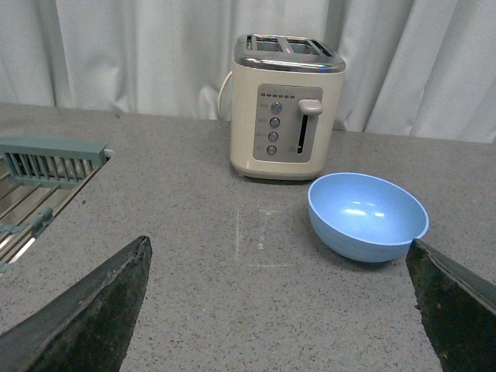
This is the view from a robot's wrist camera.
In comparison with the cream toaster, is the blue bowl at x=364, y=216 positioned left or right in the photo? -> Right.
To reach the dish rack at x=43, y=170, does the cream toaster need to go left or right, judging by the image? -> Left.
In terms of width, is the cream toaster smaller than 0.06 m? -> No.
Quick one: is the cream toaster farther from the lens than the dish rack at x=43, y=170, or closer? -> Closer.
